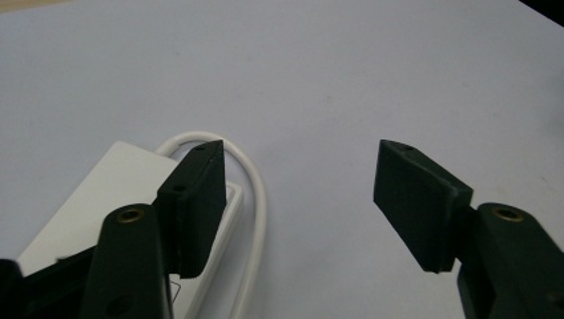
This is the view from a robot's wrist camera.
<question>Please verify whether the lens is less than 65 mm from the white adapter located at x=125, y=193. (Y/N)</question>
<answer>N</answer>
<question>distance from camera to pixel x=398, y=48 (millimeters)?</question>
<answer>Around 306 mm.</answer>
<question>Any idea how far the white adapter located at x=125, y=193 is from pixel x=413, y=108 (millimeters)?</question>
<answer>Roughly 237 mm.</answer>
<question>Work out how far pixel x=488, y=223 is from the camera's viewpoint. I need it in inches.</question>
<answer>Depth: 3 in.</answer>
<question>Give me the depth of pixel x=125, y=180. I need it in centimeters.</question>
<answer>Looks like 16 cm.</answer>
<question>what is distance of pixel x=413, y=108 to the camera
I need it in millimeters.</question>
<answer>I'd estimate 260 mm.</answer>
